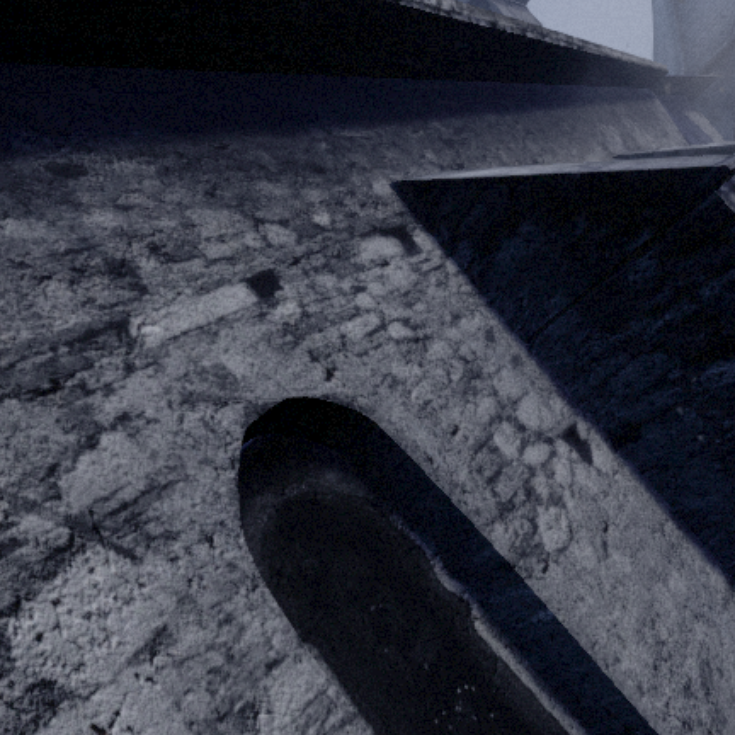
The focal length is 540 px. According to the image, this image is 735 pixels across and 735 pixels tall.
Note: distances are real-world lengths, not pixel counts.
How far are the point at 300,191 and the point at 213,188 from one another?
0.50 metres

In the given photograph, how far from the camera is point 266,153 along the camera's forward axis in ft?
9.78

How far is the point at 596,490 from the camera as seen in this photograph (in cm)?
282

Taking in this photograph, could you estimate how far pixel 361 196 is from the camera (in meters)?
3.23

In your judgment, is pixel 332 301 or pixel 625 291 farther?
pixel 625 291

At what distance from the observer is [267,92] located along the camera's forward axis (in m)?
3.33

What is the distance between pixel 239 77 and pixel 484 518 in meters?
2.74

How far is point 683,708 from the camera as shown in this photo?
2.25 meters

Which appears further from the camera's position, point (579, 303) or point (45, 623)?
point (579, 303)

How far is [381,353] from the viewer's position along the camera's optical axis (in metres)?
2.56

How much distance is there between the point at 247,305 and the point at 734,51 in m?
17.5

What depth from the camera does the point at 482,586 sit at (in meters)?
2.36

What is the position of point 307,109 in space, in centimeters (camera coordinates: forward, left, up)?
(346, 36, 152)

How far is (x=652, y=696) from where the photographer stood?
2.20 metres

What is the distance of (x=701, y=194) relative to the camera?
2528 millimetres

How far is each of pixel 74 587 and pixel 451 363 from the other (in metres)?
1.94

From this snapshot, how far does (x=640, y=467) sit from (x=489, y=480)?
1263 millimetres

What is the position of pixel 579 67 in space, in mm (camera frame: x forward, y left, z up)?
(6830, -2499, 3486)

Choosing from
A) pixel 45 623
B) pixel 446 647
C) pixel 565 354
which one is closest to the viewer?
pixel 45 623

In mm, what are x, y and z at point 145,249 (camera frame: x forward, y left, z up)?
(2193, 861, 446)

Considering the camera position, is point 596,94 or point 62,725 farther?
point 596,94

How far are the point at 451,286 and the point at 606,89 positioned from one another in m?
6.94

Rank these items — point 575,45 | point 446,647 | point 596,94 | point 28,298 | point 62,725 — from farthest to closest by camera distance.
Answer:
point 596,94
point 575,45
point 446,647
point 28,298
point 62,725
